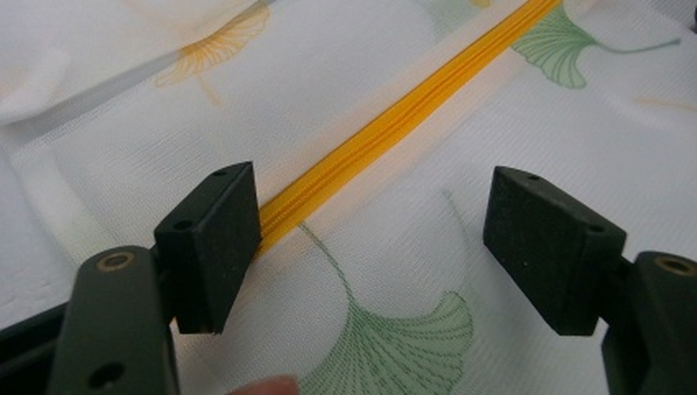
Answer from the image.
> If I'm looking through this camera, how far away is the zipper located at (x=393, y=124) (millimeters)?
124 mm.
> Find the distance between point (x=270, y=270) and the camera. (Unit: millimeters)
103 mm.
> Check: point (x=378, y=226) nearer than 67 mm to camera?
No.
